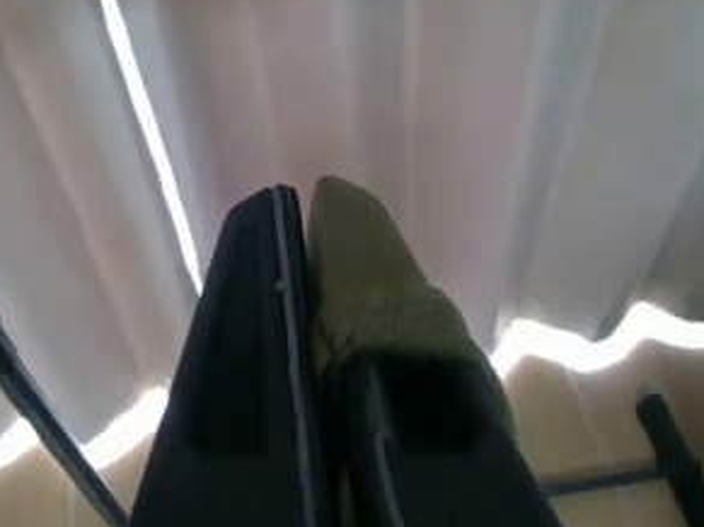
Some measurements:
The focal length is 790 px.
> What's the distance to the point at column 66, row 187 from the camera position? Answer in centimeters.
roughly 79.9 centimeters
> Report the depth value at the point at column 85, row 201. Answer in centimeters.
roughly 80.7 centimeters
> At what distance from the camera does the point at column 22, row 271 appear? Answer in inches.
roughly 34.0 inches
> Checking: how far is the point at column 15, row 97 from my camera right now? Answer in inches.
roughly 27.1 inches
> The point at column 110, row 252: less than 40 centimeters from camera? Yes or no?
no
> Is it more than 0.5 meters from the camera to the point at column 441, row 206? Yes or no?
yes
